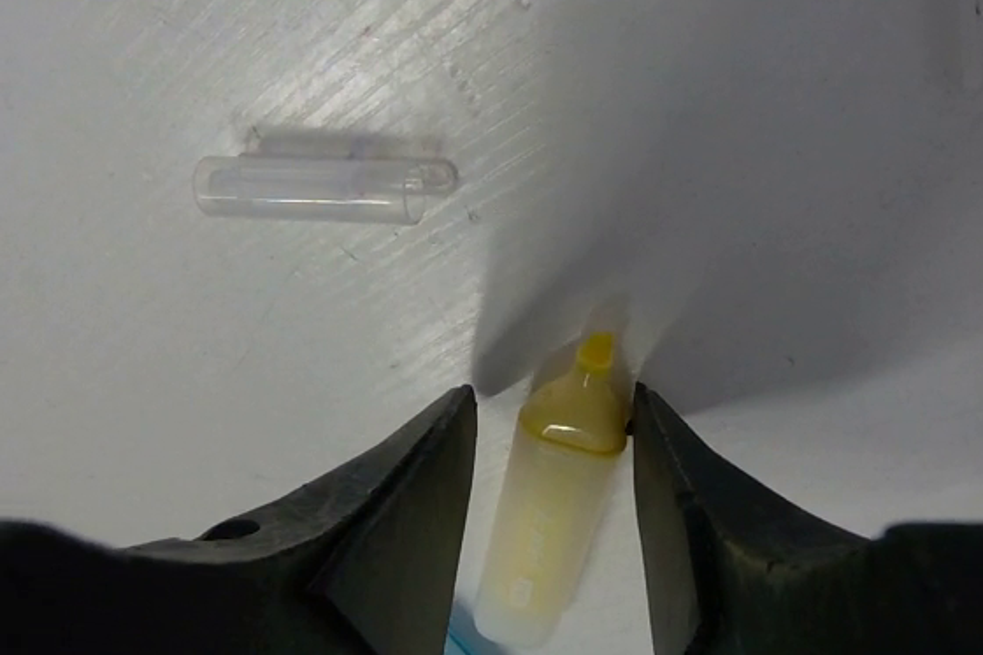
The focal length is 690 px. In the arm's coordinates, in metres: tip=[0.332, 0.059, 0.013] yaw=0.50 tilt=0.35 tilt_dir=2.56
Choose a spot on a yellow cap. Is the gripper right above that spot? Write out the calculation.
Yellow cap: pixel (594, 355)
Spot straight below the gripper: (551, 407)
Gap right in the image ≈ 0.009 m
Gap up in the image ≈ 0.014 m
Image right, in the arm's axes = (cos(yaw), sin(yaw)) = (cos(0.50), sin(0.50)) = (0.878, 0.479)
Image up, in the arm's axes = (-sin(yaw), cos(yaw)) = (-0.479, 0.878)
Move = gap right · image right + gap up · image up = 0.009 · (0.878, 0.479) + 0.014 · (-0.479, 0.878) = (0.001, 0.017) m
Target = tip + move = (0.332, 0.059) + (0.001, 0.017) = (0.333, 0.076) m
Length of the move = √(0.001² + 0.017²) = 0.017 m
Lined up (within 0.02 m)? 0.017 < 0.02, so yes
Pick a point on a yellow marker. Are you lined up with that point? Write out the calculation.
Yellow marker: pixel (567, 446)
Spot straight below the gripper: (551, 407)
Gap right in the image ≈ 0.005 m
Gap up in the image ≈ -0.004 m
Image right, in the arm's axes = (cos(yaw), sin(yaw)) = (cos(0.50), sin(0.50)) = (0.878, 0.479)
Image up, in the arm's axes = (-sin(yaw), cos(yaw)) = (-0.479, 0.878)
Move = gap right · image right + gap up · image up = 0.005 · (0.878, 0.479) + (-0.004) · (-0.479, 0.878) = (0.006, -0.001) m
Target = tip + move = (0.332, 0.059) + (0.006, -0.001) = (0.338, 0.058) m
Length of the move = √(0.006² + (-0.001)²) = 0.006 m
Lined up (within 0.02 m)? 0.006 < 0.02, so yes
